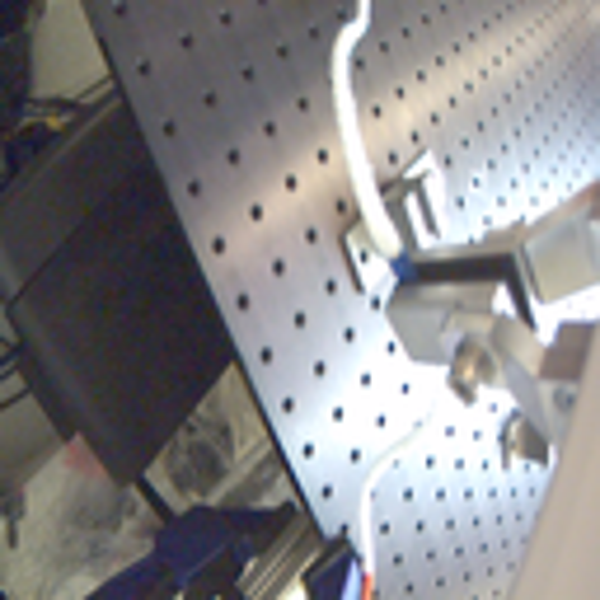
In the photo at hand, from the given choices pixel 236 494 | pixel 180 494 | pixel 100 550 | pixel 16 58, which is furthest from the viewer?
pixel 16 58

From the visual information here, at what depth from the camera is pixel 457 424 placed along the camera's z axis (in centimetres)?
34.2

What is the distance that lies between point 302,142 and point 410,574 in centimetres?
22.7

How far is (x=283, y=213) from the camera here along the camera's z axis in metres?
0.255

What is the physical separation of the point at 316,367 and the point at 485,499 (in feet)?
0.620

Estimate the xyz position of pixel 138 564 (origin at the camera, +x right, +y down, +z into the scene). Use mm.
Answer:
(-122, 145, 331)

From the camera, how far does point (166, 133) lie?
0.230 m

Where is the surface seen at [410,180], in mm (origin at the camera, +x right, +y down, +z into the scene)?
(64, -56, 291)

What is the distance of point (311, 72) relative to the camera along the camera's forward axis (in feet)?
0.864

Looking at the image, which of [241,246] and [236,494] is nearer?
[241,246]

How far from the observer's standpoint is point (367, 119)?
0.287 meters

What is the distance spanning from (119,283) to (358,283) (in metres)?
0.194

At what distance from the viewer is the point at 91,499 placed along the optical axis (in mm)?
630

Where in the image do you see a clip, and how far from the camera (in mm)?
(400, 217), 275 mm

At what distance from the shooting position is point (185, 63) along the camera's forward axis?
221mm

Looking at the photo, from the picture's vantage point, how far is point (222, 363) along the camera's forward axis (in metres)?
0.422

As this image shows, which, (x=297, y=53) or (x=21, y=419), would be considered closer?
(x=297, y=53)

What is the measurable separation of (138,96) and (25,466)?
0.706 m
